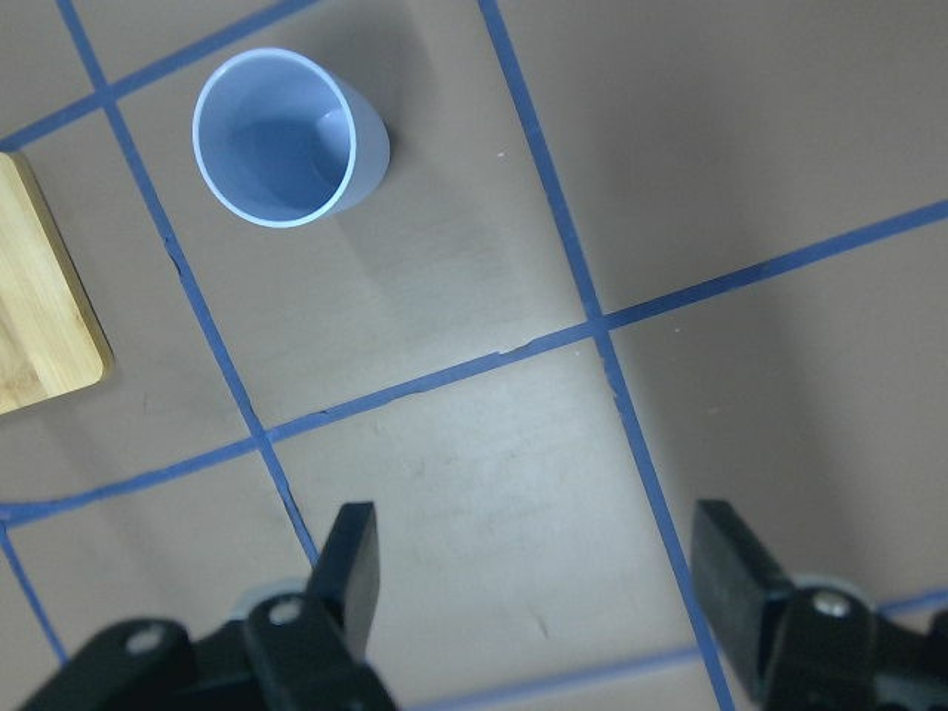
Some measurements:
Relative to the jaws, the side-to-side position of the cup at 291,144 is 12.9 cm left.
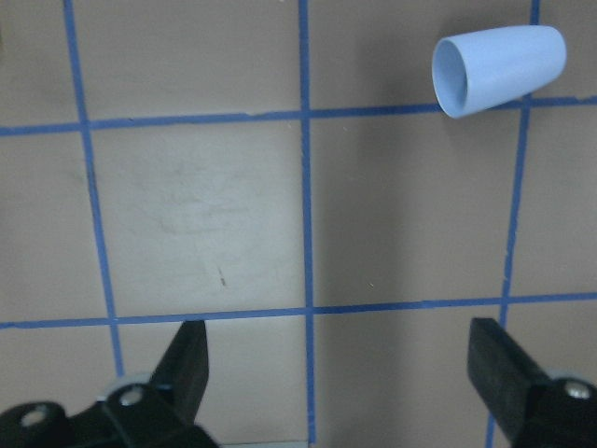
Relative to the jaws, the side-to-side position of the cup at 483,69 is 14.3 cm right.
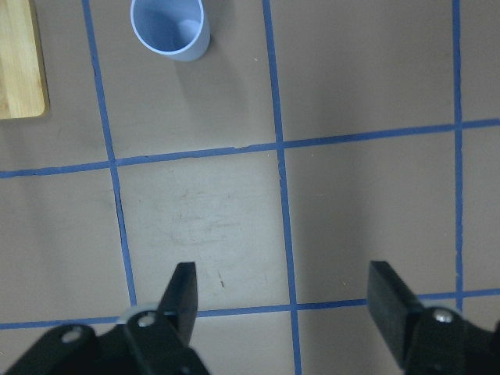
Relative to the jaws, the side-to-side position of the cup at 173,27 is 12.9 cm left.
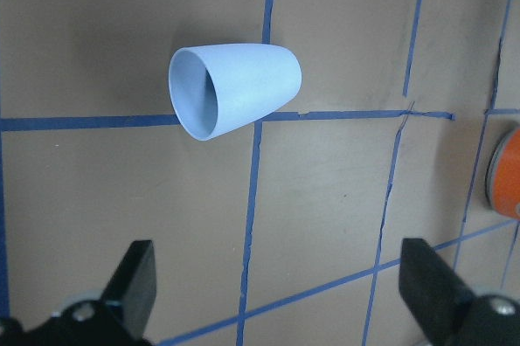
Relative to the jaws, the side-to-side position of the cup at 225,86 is 3.2 cm left.
